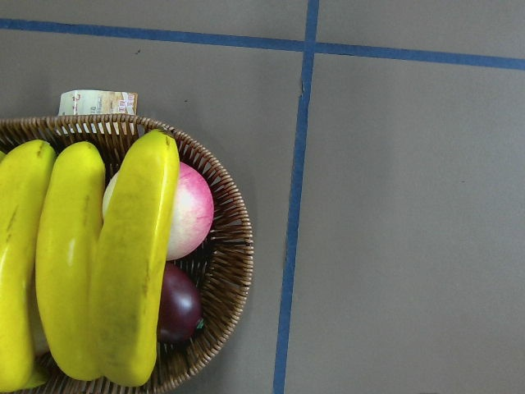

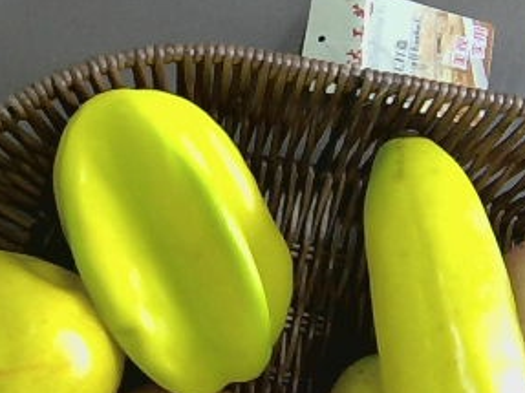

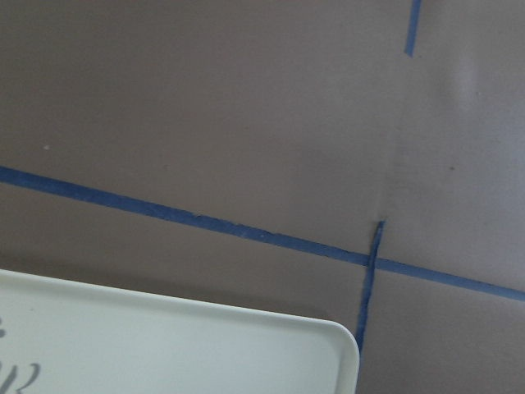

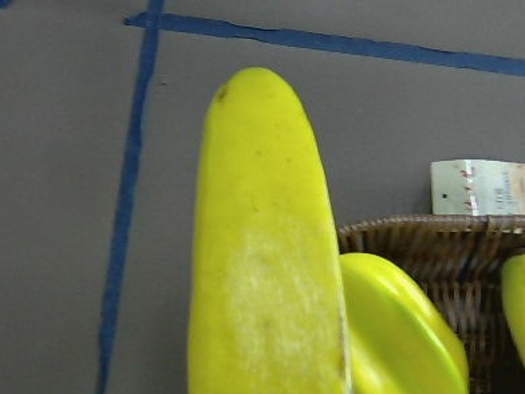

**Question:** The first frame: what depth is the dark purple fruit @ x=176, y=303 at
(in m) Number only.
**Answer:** 0.289

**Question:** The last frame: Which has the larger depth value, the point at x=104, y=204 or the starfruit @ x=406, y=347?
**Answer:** point at x=104, y=204

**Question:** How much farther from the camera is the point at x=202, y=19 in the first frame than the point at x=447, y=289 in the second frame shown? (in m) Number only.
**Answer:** 0.096

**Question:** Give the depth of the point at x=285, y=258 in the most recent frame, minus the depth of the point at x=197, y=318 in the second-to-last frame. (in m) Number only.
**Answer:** -0.157

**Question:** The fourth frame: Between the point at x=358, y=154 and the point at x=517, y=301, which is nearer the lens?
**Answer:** point at x=517, y=301

